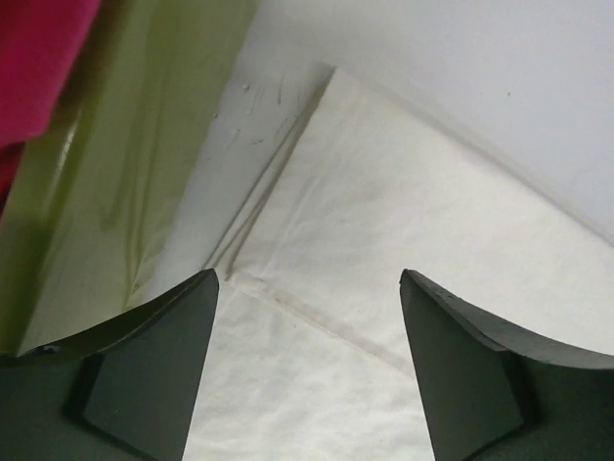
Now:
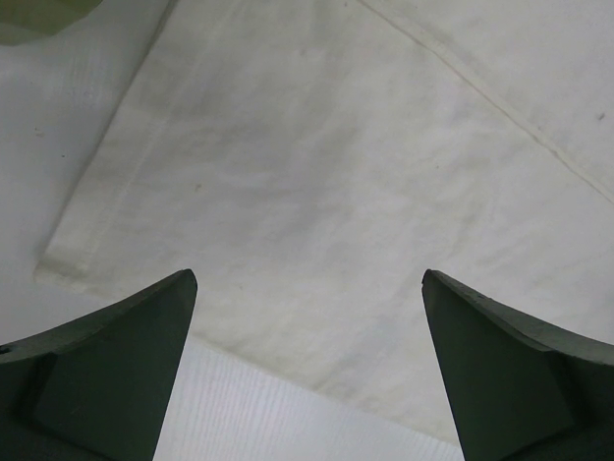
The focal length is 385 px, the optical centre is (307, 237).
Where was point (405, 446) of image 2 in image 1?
out of view
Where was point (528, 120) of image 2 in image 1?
hidden
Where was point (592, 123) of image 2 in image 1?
hidden
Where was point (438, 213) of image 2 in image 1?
out of view
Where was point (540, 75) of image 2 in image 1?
hidden
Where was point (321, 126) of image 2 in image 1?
[276, 408]
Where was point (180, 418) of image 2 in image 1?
out of view
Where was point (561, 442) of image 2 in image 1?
on the gripper
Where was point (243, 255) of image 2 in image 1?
out of view
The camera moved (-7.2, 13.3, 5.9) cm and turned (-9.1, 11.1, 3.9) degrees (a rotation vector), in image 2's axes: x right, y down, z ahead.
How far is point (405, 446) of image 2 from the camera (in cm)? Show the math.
Match in image 1: out of view, so can't triangulate
Depth ≈ 29.3 cm
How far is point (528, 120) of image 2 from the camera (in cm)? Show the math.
Match in image 1: hidden, so can't triangulate
Depth ≈ 22.2 cm
